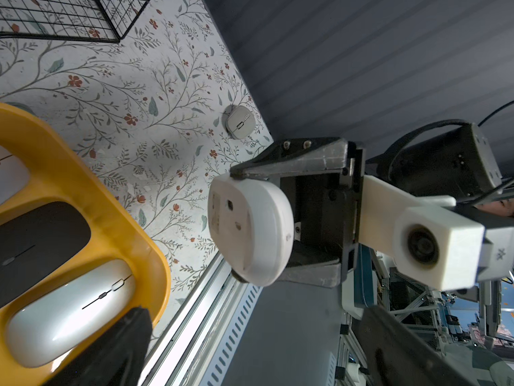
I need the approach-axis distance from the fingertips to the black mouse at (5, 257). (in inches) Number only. 3.4
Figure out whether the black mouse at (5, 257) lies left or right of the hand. left
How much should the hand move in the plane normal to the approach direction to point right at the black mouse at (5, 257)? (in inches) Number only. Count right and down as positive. [-8.3, 1.9]
